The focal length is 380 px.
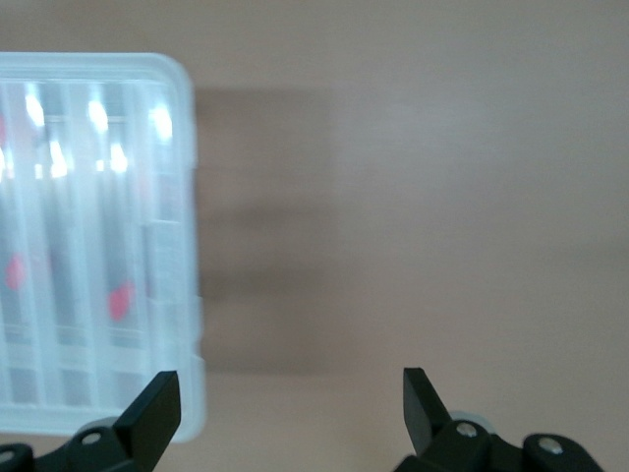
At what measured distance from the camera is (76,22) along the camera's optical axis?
1.658 feet

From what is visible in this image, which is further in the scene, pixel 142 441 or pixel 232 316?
pixel 232 316

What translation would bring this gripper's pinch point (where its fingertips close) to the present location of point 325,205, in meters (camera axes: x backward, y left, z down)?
(-0.368, -0.023, -0.105)

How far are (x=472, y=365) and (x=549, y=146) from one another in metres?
0.328

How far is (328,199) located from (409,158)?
122 mm

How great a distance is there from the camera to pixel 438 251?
0.536 metres

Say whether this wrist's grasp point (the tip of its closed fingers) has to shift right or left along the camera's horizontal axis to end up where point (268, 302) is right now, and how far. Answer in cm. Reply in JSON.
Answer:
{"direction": "left", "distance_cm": 6.0}

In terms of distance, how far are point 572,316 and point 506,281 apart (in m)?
0.110

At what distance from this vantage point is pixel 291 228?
0.539 m

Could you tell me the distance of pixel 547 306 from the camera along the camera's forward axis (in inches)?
21.30

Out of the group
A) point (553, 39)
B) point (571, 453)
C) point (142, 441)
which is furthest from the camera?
point (553, 39)

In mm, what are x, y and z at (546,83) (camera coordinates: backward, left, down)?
(-489, -298, -200)

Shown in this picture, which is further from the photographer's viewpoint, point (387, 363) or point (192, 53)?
point (387, 363)

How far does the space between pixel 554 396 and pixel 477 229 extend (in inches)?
11.26

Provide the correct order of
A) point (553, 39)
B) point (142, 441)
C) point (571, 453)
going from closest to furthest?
point (571, 453) → point (142, 441) → point (553, 39)

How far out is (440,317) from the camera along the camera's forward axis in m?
0.553

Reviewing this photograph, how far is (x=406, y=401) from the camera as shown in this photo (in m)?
0.142

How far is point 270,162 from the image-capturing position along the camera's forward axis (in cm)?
52.5

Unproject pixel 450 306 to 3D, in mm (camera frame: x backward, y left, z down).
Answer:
(-549, -193, 100)

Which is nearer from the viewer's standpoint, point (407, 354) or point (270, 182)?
point (270, 182)

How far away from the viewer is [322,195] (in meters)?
0.530

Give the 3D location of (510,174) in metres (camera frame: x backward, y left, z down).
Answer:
(-0.512, -0.262, -0.085)

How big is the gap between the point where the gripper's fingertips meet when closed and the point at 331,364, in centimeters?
43.1

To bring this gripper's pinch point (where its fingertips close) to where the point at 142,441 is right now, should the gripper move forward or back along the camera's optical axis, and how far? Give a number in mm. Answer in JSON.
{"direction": "back", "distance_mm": 45}

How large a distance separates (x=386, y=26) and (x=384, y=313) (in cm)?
39.0

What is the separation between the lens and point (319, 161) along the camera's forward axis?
0.522m

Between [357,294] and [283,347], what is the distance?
13.8cm
